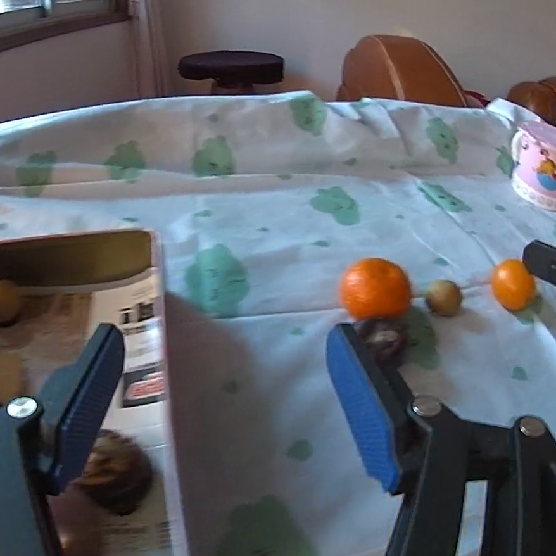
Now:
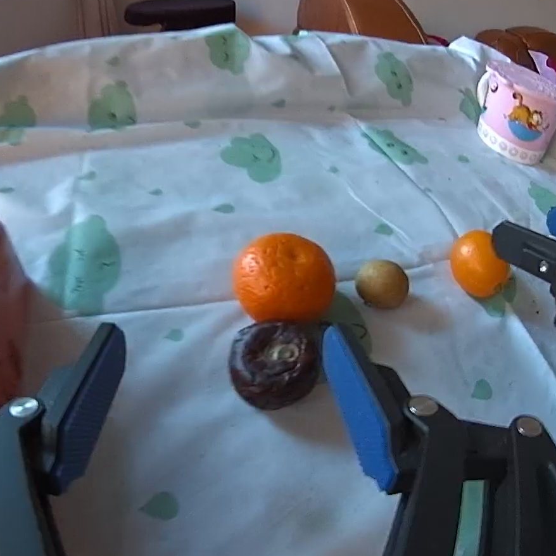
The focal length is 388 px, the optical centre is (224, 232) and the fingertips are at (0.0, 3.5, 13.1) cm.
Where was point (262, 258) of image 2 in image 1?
[365, 272]
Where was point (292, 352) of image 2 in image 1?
[391, 335]
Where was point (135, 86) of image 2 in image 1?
[233, 141]
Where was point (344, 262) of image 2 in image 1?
[414, 284]
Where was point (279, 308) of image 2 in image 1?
[377, 308]
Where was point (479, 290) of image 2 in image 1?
[513, 304]
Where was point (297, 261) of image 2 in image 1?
[389, 276]
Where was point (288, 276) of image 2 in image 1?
[383, 285]
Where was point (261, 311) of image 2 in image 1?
[365, 310]
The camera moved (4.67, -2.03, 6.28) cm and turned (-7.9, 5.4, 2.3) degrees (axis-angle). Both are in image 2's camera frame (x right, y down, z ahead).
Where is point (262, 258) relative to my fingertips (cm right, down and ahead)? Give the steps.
Same point in image 1: (365, 272)
Lens distortion: too large to triangulate
Estimated depth ≈ 16.6 cm
Right of the camera = (x - centre x) · depth / focal length = (262 - 224) · 16.6 / 388 = 1.6 cm
Down from the camera = (y - centre y) · depth / focal length = (258 - 232) · 16.6 / 388 = 1.1 cm
From the fingertips = (right, down, depth) - fingertips = (1.6, 1.1, 16.6) - (0.0, 3.5, 13.1) = (1.6, -2.4, 3.5) cm
Would the fingertips close on that exact spot? no
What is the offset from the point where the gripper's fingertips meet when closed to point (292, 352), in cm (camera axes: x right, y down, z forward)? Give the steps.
Same point in image 1: (391, 335)
Lens distortion: too large to triangulate
Estimated depth ≈ 14.2 cm
Right of the camera ≈ 2.6 cm
Down from the camera ≈ 4.6 cm
From the fingertips = (right, down, depth) - fingertips = (2.6, 4.6, 14.2) - (0.0, 3.5, 13.1) = (2.6, 1.1, 1.1) cm
Would the fingertips close on that exact spot? maybe
